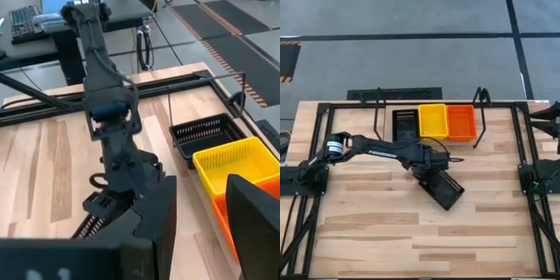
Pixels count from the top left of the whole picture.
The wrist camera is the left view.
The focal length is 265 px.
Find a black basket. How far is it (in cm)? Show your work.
Position in the image: (203, 133)
Edges: (179, 149), (231, 118)
Apparent span = √((231 − 179)² + (149 − 118)²) = 61 px
Actual span ≈ 16.3 cm
Distance from the camera = focal length × actual span ÷ apparent span = 265 × 16.3 ÷ 61 = 70.8 cm
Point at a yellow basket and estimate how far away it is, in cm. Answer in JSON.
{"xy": [236, 163], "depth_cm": 60.4}
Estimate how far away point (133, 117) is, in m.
0.434
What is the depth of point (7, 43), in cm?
115.8
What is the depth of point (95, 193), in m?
0.490
